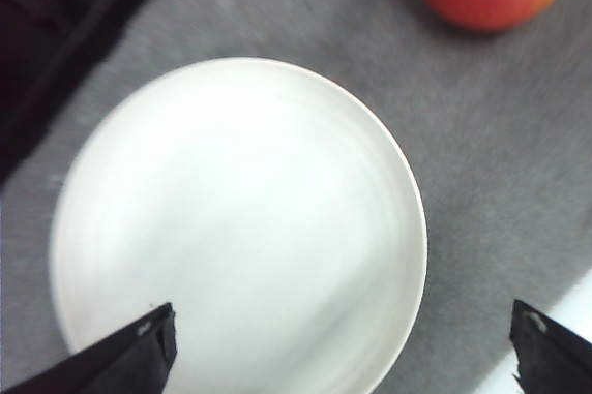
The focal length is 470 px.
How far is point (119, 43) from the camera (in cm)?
30.0
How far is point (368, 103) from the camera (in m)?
0.268
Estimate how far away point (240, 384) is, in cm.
25.3
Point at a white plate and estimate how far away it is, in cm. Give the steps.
Position in the image: (242, 193)
Opposite edges: (110, 115), (373, 387)
Span in the image = √((373 - 110)² + (387 - 115)²) = 378 px
Real span ≈ 20.2 cm
Distance from the camera = focal length · real span / span in the image = 470 · 20.2 / 378 = 25.1 cm
